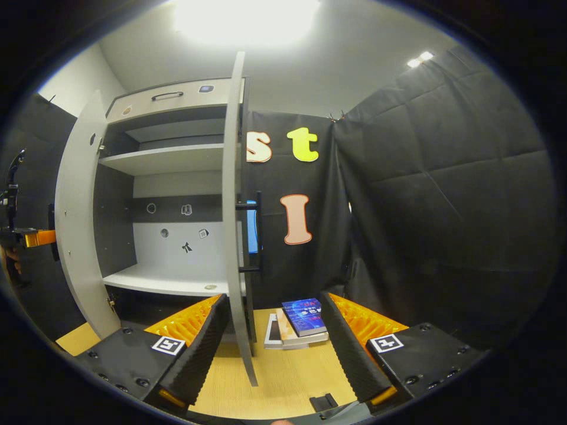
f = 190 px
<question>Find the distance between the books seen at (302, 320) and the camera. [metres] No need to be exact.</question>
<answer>around 0.60 metres</answer>
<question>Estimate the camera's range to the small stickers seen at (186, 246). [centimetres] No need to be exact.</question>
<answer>around 68 centimetres</answer>
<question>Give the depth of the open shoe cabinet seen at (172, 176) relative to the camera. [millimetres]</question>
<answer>around 665 millimetres</answer>
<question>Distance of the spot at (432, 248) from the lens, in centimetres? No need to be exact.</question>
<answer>around 54 centimetres</answer>
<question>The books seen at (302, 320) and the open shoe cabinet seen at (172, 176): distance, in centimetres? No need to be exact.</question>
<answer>around 81 centimetres</answer>
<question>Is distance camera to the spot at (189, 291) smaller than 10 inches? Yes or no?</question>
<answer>no</answer>
